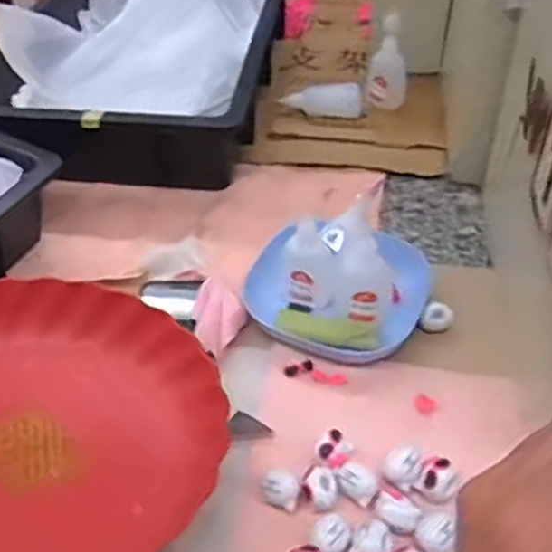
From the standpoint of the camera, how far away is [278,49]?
87.8cm

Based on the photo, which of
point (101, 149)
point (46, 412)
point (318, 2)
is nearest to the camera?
point (46, 412)

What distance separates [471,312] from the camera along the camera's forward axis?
21.54 inches

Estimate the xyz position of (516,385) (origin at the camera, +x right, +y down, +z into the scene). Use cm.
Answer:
(16.8, 7.6, 51.6)

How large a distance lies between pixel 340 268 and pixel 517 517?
1.109ft

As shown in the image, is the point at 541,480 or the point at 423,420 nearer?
the point at 541,480

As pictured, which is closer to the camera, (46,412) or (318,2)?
(46,412)

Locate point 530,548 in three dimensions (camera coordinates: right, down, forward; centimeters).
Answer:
(7.1, 7.6, 20.8)

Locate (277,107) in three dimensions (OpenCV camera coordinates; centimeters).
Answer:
(0.1, -18.7, 75.5)

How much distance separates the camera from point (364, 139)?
0.736 meters

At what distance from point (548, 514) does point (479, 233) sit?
45.1 cm

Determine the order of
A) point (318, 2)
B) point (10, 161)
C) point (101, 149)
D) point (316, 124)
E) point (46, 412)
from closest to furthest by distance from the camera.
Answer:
point (46, 412) → point (10, 161) → point (101, 149) → point (316, 124) → point (318, 2)

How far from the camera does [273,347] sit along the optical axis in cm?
53.6

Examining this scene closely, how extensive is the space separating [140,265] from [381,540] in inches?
11.48

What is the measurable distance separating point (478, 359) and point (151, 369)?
23.9cm

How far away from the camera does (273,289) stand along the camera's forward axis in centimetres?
56.4

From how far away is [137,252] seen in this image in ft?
2.002

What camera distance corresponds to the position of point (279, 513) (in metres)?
0.455

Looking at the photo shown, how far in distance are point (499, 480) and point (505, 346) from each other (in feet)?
1.053

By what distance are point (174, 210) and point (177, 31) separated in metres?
0.306

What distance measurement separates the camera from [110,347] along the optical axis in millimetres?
500

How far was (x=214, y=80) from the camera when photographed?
75.8cm

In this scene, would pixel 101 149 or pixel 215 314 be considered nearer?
pixel 215 314
